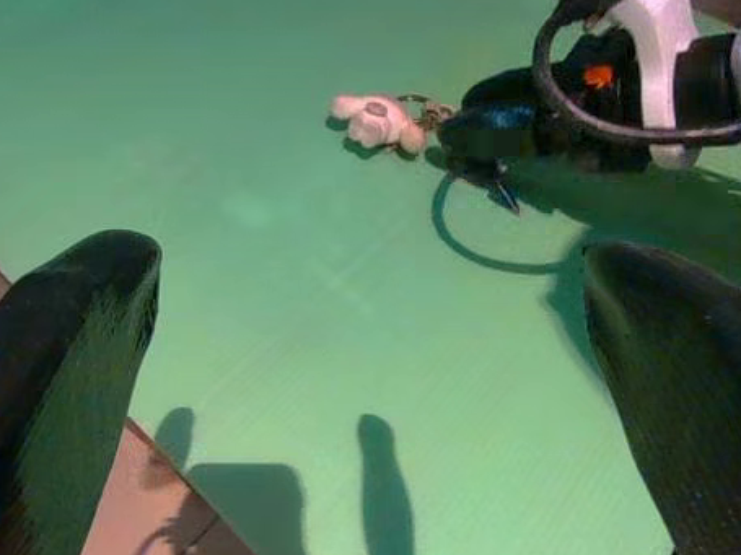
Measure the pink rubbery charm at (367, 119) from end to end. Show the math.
True size ≈ 4.9 cm
Opposite edges: (331, 115), (420, 127)
Size in the image = √((420 - 331)² + (127 - 115)²) = 90 px
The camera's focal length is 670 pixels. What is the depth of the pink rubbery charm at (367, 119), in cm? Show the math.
Depth = focal length · true size / size in the image = 670 · 4.9 / 90 = 36.5 cm
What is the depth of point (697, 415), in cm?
7.2
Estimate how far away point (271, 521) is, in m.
0.248
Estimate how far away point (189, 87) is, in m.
0.391
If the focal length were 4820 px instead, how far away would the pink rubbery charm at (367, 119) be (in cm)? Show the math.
Depth = focal length · true size / size in the image = 4820 · 4.9 / 90 = 262.4 cm
